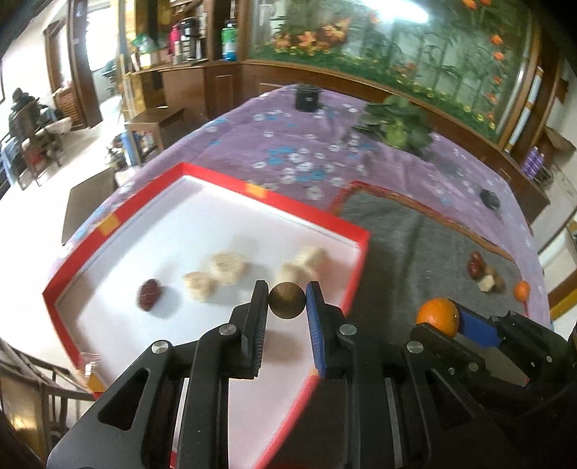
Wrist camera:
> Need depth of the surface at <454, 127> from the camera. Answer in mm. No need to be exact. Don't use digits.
nine hundred twenty millimetres
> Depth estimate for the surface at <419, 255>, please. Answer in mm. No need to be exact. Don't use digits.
two hundred forty millimetres
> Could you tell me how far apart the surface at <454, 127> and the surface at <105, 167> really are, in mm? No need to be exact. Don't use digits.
two thousand five hundred forty-six millimetres
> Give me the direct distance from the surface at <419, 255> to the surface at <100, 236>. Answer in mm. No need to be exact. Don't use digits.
three hundred eighty millimetres
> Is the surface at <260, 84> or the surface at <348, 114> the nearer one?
the surface at <348, 114>
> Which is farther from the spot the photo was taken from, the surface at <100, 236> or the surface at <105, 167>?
the surface at <105, 167>
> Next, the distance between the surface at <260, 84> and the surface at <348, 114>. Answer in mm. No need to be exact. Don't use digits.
nine hundred ninety-seven millimetres
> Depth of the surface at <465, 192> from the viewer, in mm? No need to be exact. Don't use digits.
three hundred sixty millimetres
